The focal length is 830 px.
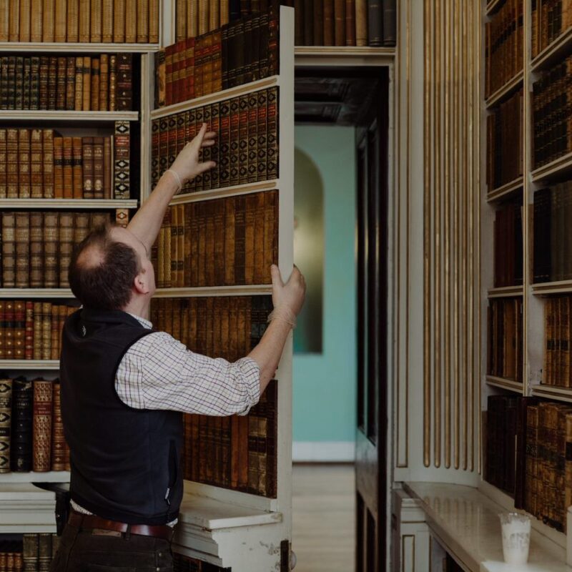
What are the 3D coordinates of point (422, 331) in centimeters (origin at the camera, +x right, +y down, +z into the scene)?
(53, 18, 323)

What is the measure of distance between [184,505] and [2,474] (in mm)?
854

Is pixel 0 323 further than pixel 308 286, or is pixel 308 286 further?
pixel 308 286

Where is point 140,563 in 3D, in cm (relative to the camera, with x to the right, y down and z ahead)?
(-38, 72, 216)

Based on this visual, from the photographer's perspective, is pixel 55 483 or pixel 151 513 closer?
pixel 151 513

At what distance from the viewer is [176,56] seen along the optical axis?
2.91 m

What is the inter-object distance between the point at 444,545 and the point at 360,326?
4.94 ft

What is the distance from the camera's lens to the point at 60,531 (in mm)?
2916

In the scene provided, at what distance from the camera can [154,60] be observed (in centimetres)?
304

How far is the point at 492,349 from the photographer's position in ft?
9.89

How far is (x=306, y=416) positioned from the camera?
8234 mm

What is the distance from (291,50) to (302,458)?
620 centimetres

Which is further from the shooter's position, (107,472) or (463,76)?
(463,76)

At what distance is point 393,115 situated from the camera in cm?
331

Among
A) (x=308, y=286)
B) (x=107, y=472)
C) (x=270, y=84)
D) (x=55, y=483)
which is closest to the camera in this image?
(x=107, y=472)

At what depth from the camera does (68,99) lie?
313 cm

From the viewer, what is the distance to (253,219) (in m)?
2.58

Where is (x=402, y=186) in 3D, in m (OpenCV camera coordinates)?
(0.46, -0.39, 3.25)

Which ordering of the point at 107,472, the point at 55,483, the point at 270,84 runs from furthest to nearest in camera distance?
the point at 55,483
the point at 270,84
the point at 107,472

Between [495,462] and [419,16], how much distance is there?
1.71 m

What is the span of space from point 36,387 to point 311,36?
170 cm

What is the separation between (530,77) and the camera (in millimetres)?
2580

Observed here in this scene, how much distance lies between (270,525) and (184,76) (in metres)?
1.52
